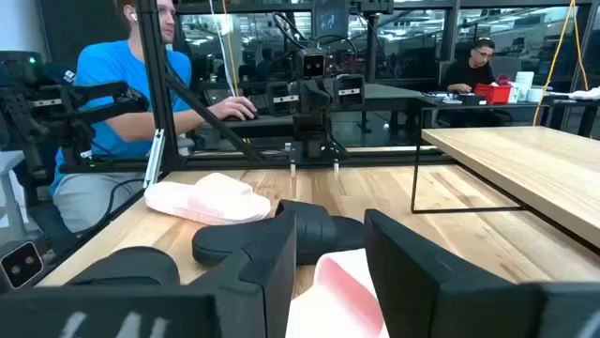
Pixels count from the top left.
Prompt: Suppose a robot labels objects in order along a horizontal pass, and the pink slide at (x=217, y=202) gets a later label than the black slide at (x=328, y=234). Did it start at the left or right?
Response: right

Prompt: Which way, left or right, would I slide the gripper in a photo edit to move it away from the pink slide at (x=217, y=202)?
Response: right

